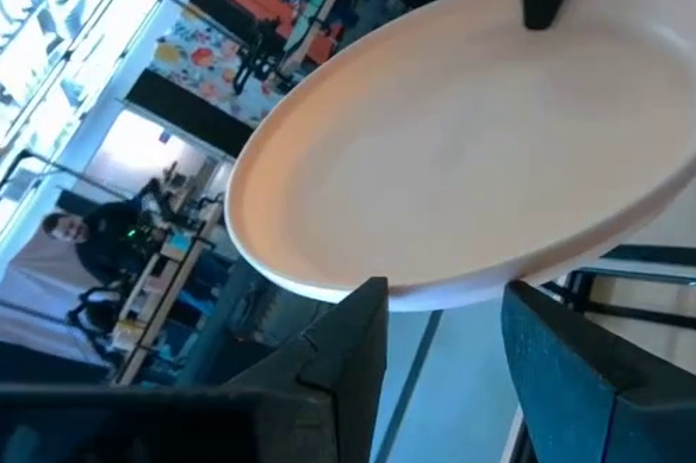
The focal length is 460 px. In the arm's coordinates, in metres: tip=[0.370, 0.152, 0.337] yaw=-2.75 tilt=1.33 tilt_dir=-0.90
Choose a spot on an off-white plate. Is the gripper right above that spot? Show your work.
Off-white plate: at (485, 141)
Where the gripper would land: (451, 299)
Error right in the image ≈ 0.007 m
Error up in the image ≈ 0.087 m
Image right, in the arm's axes = (cos(yaw), sin(yaw)) = (cos(-2.75), sin(-2.75)) = (-0.924, -0.382)
Image up, in the arm's axes = (-sin(yaw), cos(yaw)) = (0.382, -0.924)
Move = error right × image right + error up × image up = 0.007 × (-0.924, -0.382) + 0.087 × (0.382, -0.924) = (0.027, -0.083) m
Target = tip + move = (0.370, 0.152) + (0.027, -0.083) = (0.397, 0.069) m
Distance to move = √(0.027² + (-0.083)²) = 0.087 m
Lined up (within 0.02 m)? 0.087 ≥ 0.02, so no
